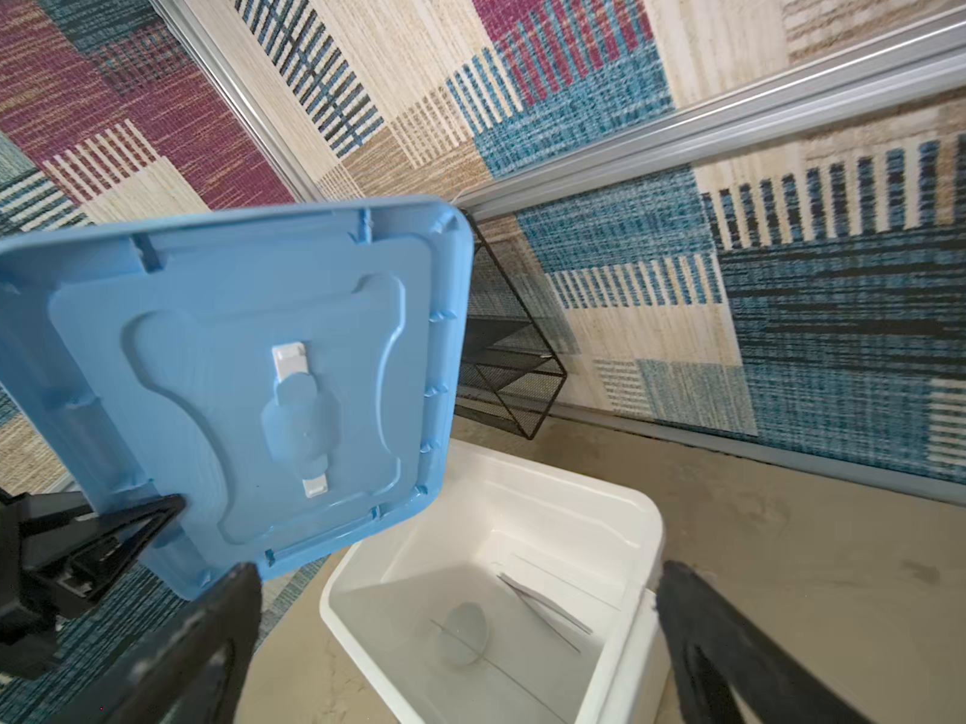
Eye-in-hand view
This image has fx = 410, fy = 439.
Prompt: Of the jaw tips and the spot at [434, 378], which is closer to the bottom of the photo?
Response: The jaw tips are closer to the bottom edge than the spot at [434, 378].

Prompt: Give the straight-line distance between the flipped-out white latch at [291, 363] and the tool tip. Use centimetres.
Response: 21 centimetres.

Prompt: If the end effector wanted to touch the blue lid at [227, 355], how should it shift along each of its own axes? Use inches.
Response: Left 5 inches; down 1 inch; forward 6 inches.

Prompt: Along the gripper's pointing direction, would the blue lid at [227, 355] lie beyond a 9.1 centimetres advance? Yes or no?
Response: Yes.

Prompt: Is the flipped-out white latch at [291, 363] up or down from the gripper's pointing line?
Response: Down.

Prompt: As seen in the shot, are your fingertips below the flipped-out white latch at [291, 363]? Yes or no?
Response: Yes.

